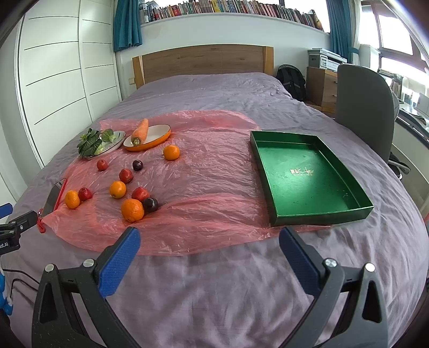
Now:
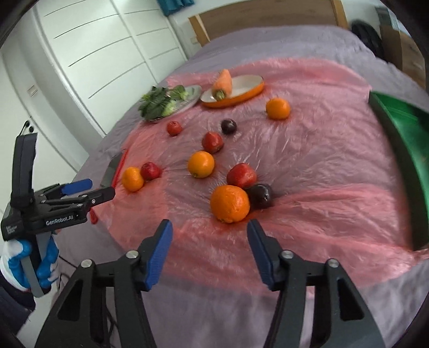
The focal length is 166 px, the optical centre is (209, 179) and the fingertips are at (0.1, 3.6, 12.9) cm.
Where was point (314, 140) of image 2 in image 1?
[188, 171]
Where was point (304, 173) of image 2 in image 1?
[177, 191]
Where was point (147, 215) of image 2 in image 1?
[83, 220]
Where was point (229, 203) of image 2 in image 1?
[130, 208]
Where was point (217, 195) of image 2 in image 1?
[124, 205]
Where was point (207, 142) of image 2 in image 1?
[122, 175]
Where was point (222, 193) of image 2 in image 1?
[127, 203]
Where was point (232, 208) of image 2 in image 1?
[132, 210]
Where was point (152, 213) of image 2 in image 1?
[86, 218]
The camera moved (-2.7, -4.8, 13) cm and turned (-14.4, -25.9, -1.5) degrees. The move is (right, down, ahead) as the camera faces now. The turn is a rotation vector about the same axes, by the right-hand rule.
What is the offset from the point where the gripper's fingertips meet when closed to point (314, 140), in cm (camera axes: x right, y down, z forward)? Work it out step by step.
Same point in image 1: (188, 171)
Lens distortion: too large to triangulate
Estimated depth ~ 18.2 cm
Right of the camera ~ 13.8 cm
Down from the camera ~ -5.2 cm
Offset = (right, down, depth) - fingertips = (13.8, -5.2, 18.2) - (0.1, 3.6, 12.9) = (13.7, -8.8, 5.3) cm
Would the fingertips close on that exact spot? no
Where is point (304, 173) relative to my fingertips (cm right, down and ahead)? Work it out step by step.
Same point in image 1: (177, 191)
Lens distortion: too large to triangulate
Estimated depth ~ 16.2 cm
Right of the camera ~ 10.6 cm
Down from the camera ~ -0.6 cm
Offset = (right, down, depth) - fingertips = (10.6, -0.6, 16.2) - (0.1, 3.6, 12.9) = (10.5, -4.2, 3.3) cm
Would the fingertips close on that exact spot? no
